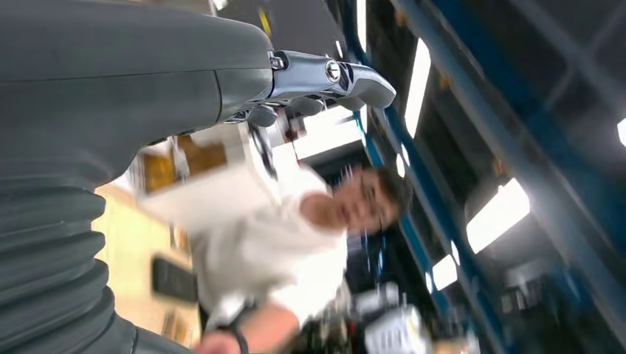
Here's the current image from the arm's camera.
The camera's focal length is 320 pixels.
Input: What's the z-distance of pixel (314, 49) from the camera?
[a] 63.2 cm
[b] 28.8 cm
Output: a
